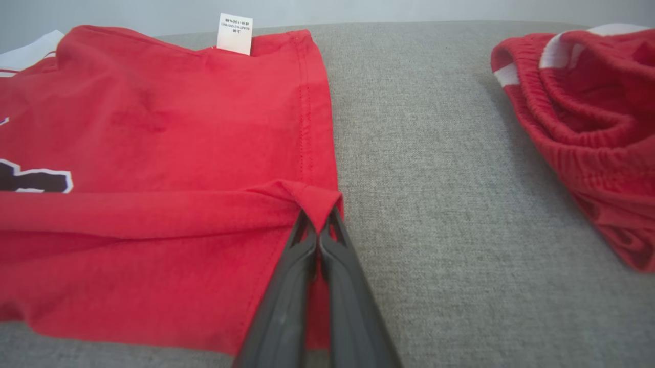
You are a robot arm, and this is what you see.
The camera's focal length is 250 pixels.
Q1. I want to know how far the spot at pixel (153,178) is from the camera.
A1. 126 millimeters.

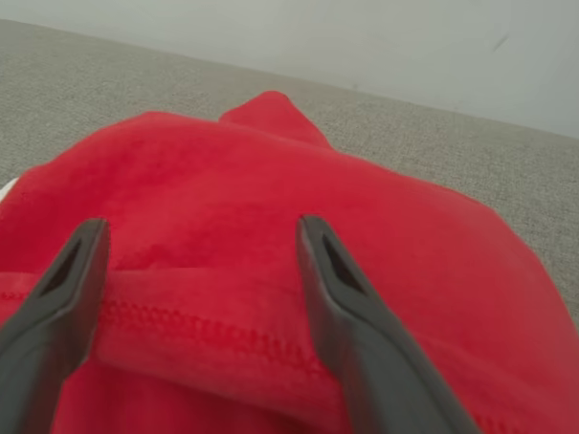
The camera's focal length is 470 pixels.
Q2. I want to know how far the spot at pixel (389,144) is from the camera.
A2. 280 millimeters.

